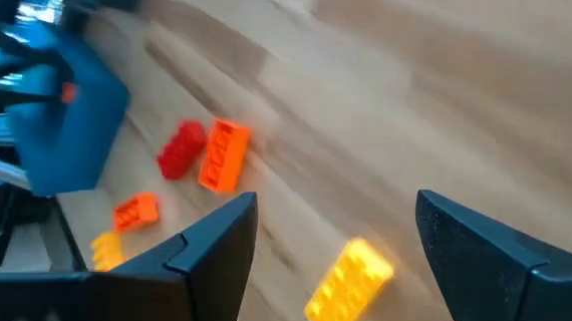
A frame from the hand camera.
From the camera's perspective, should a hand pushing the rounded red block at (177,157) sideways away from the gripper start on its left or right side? Right.
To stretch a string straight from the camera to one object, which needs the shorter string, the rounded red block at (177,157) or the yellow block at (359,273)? The yellow block.
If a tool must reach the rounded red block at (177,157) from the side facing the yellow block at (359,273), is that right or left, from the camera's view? Right.
